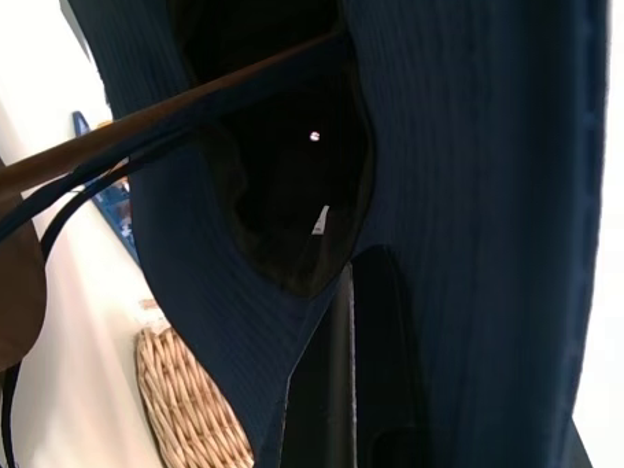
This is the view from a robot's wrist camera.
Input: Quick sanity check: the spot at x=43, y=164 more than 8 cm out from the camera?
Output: Yes
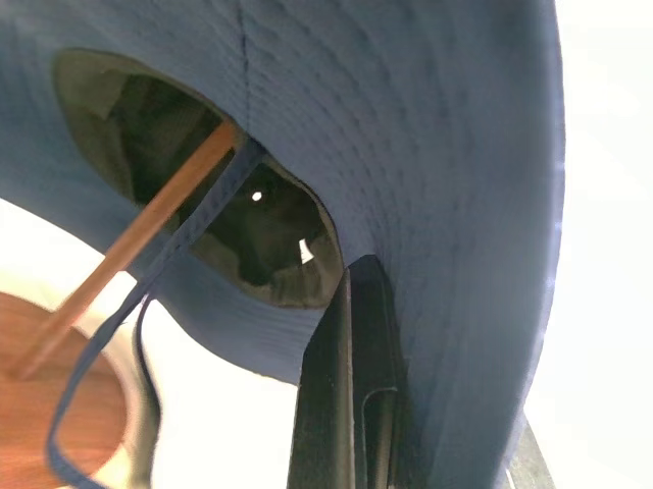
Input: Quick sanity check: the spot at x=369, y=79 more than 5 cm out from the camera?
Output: Yes
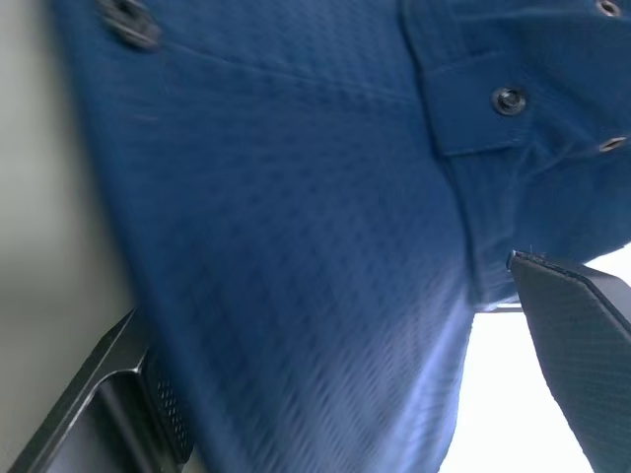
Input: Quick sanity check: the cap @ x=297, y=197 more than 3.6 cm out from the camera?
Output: Yes
